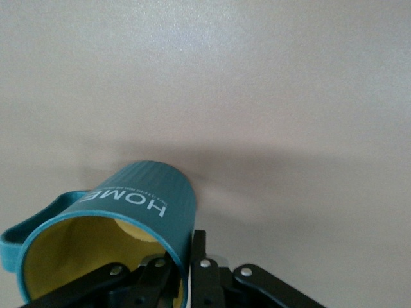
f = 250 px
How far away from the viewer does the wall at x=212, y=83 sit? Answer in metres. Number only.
0.189
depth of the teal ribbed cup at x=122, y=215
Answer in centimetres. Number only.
11.4
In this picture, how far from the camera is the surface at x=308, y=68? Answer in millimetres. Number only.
184
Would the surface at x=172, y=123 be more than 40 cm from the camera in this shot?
No
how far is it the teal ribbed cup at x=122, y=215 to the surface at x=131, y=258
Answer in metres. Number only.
0.095
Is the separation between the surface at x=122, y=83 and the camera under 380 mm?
Yes
